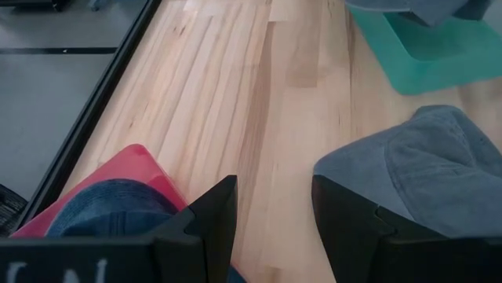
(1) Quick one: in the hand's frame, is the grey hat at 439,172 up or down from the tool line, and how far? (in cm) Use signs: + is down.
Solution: 5.0
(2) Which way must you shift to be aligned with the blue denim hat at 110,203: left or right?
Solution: left
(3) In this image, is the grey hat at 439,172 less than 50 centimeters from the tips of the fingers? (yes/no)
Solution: yes
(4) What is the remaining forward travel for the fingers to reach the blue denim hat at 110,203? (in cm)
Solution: 11.0
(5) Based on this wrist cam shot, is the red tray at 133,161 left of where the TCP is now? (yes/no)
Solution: yes
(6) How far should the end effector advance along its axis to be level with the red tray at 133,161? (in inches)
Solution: 6.5
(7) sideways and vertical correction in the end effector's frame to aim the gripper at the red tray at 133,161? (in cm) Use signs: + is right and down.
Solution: -14.5, 6.0
